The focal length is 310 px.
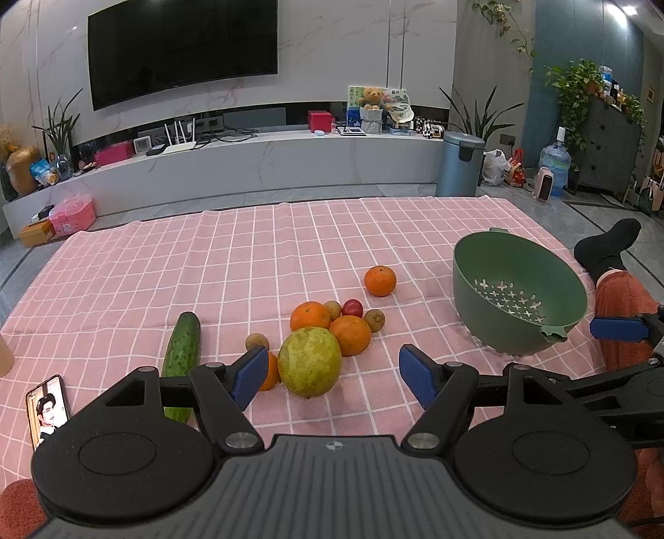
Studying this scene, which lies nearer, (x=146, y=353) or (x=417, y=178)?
(x=146, y=353)

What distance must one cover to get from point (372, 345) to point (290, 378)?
0.391ft

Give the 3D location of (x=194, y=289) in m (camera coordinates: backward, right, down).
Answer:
(-0.429, -0.207, 0.017)

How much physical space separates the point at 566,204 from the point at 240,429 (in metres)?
2.687

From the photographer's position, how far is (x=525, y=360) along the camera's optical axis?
1.064 feet

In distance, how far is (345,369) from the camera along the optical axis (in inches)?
12.89

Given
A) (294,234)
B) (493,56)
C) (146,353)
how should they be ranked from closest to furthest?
(146,353) < (294,234) < (493,56)

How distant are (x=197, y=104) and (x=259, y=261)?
1.681 m

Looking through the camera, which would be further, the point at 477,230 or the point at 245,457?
the point at 477,230

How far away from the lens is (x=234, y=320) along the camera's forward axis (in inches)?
15.06

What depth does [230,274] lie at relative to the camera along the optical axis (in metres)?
0.461

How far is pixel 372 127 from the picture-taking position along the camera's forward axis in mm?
1771

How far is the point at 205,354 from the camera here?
0.337 metres

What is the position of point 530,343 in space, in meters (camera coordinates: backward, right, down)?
(-0.286, 0.218, 0.072)

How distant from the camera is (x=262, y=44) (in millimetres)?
1357

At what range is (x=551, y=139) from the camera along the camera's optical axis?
2.087 meters

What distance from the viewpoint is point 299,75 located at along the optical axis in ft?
5.248

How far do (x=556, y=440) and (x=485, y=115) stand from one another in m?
2.218

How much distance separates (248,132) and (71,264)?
1.563 metres

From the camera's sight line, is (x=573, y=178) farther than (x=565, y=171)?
Yes

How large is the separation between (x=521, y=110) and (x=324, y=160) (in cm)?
174.2

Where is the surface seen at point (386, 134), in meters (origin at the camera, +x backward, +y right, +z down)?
(-1.771, 0.338, -0.900)

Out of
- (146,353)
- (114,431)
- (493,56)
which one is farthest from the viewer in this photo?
(493,56)
